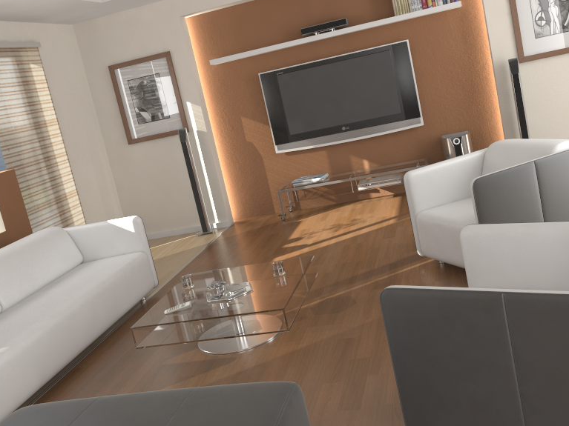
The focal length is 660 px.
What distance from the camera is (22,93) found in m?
6.04

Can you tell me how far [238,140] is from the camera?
728cm

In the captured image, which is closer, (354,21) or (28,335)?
(28,335)

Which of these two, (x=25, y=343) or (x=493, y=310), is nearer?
(x=493, y=310)

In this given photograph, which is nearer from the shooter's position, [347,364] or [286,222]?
[347,364]

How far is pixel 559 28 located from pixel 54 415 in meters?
5.48

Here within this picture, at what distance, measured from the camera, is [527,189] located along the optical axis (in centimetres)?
394

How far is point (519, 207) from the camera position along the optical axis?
3.93 meters

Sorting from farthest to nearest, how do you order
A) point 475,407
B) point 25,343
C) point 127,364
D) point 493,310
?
point 127,364 → point 25,343 → point 475,407 → point 493,310

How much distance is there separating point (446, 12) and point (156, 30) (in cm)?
300

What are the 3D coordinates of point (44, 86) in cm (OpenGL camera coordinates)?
(-236, 124, -638)

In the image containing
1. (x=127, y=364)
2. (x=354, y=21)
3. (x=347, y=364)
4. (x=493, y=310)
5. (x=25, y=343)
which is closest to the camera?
(x=493, y=310)

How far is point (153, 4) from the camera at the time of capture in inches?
270

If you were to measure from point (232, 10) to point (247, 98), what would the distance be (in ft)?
3.08

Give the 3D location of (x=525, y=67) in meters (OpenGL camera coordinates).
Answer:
(2.29, 1.38, -6.23)

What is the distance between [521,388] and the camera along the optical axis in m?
2.15

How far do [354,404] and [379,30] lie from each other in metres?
4.66

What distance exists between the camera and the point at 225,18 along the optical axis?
6.97m

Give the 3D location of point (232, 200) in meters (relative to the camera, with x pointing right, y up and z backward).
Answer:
(-0.59, 0.14, -7.47)

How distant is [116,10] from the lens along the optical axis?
682 centimetres

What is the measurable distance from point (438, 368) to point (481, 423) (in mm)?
227

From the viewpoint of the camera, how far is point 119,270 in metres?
4.78

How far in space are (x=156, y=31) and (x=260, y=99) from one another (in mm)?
1316
